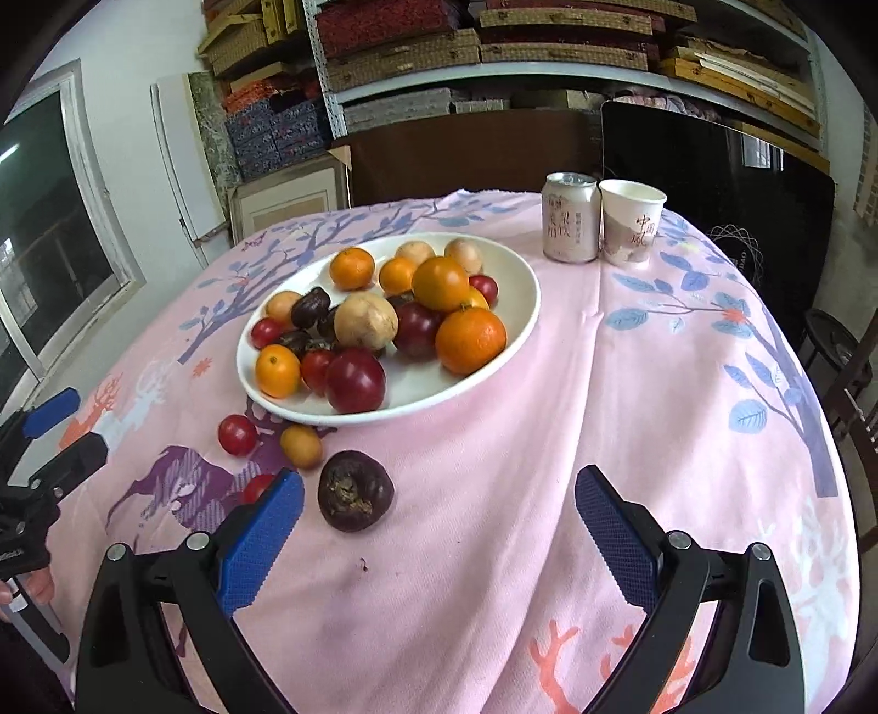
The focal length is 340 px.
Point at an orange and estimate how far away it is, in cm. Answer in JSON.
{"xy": [471, 335], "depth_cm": 20.3}
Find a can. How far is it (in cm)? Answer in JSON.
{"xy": [571, 196], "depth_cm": 28.2}
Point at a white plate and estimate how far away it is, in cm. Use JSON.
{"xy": [416, 388], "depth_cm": 22.8}
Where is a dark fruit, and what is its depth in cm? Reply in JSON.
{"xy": [355, 489], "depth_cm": 16.8}
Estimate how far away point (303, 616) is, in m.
0.133
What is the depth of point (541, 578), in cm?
13.3
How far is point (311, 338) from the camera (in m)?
0.263
